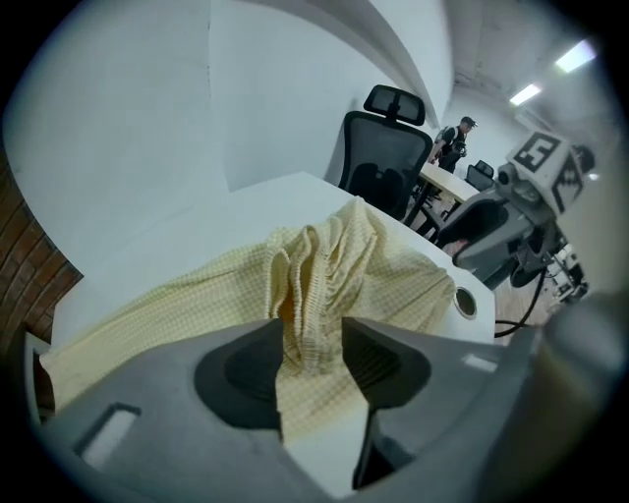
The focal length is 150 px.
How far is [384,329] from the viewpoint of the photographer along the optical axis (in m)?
0.07

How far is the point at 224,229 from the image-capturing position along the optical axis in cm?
23.9

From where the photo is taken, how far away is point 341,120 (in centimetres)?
66.2

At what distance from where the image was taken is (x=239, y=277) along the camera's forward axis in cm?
16.4

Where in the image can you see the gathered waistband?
(314, 285)

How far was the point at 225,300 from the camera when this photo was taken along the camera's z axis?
146 mm

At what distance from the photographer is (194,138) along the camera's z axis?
19.9cm

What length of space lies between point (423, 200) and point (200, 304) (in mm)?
1554

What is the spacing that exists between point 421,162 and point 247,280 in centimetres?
102.9

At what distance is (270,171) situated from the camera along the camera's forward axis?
1.906 ft

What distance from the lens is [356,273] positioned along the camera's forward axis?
17.6 cm

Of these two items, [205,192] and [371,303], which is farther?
[205,192]

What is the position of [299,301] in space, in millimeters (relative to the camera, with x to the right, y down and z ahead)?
(-15, 55, 145)

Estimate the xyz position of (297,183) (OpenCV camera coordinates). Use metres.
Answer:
(-0.045, -0.172, 0.379)

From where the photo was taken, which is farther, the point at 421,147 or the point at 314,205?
the point at 421,147

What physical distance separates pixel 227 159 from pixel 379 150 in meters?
0.77

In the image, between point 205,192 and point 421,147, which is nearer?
point 205,192

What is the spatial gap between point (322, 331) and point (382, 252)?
12.9 centimetres
